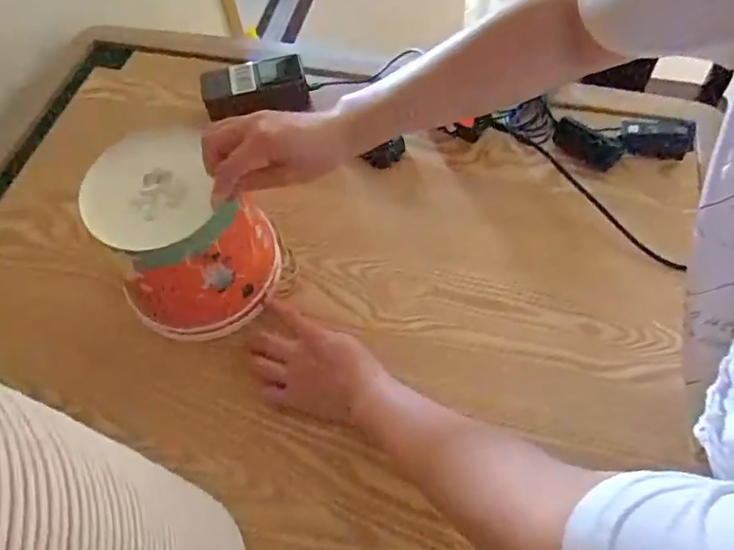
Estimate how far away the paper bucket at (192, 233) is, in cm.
54.1
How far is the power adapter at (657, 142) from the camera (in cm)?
65.4
